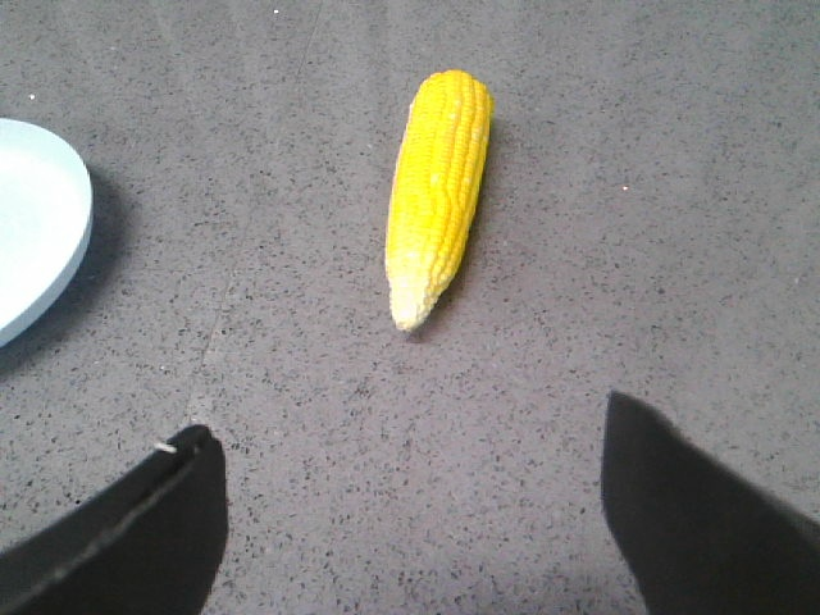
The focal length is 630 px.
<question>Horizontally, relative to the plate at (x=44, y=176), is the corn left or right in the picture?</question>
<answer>Right.</answer>
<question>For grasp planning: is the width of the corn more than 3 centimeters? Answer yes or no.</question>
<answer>Yes.</answer>
